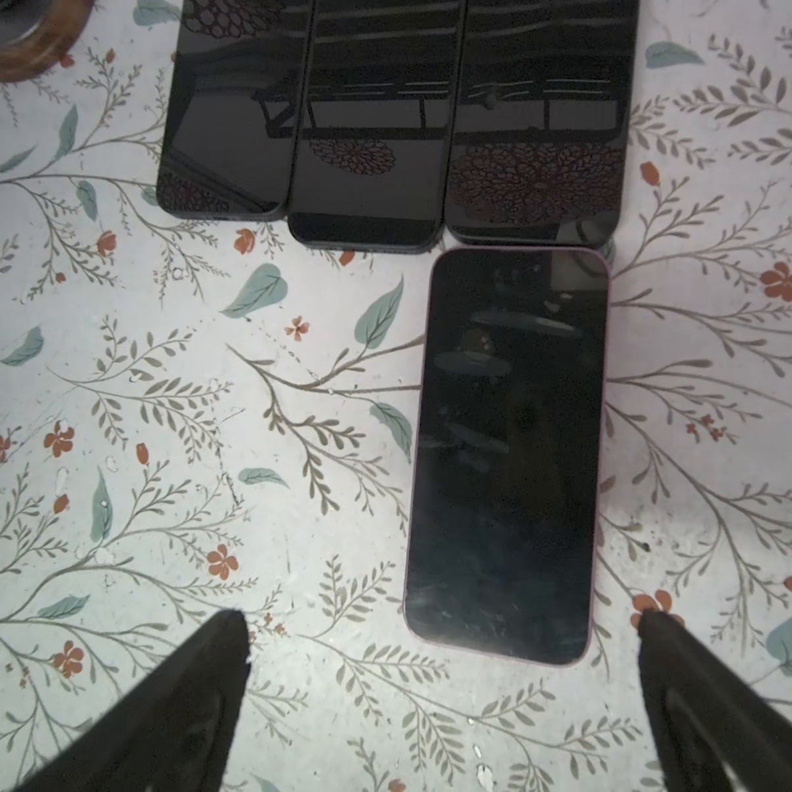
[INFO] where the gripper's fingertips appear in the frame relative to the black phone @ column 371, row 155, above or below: Below
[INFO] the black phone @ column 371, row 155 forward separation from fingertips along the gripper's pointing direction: 15.7 cm
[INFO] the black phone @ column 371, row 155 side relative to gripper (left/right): Left
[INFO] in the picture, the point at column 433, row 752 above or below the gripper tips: Below
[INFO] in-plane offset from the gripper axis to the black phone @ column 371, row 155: Left by 3.0 cm and up by 8.4 cm
